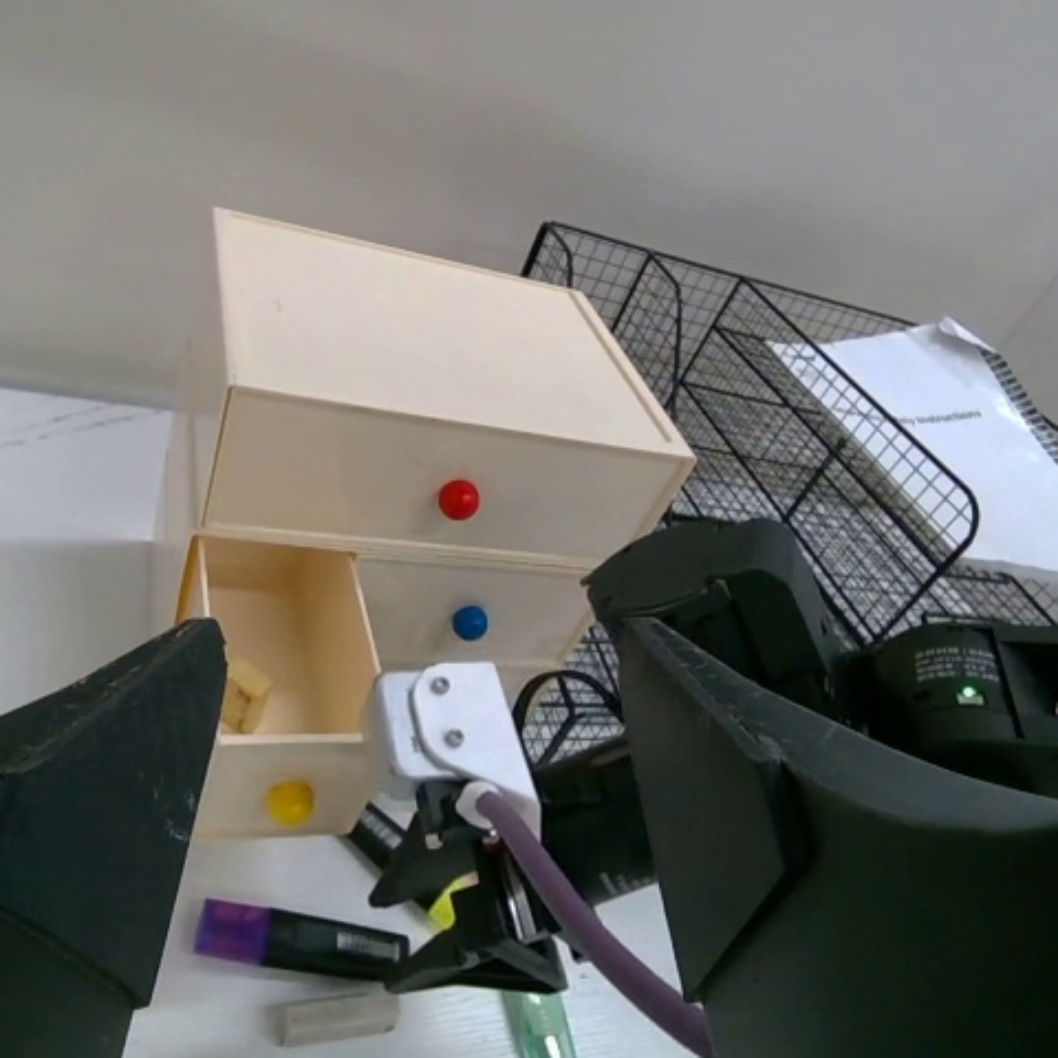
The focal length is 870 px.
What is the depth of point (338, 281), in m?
0.436
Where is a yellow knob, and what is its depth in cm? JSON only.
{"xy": [289, 799], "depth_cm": 34.7}
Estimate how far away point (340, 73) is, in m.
0.595
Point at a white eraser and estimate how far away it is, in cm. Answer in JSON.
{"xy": [347, 1015], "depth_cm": 40.0}
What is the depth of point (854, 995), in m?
0.067
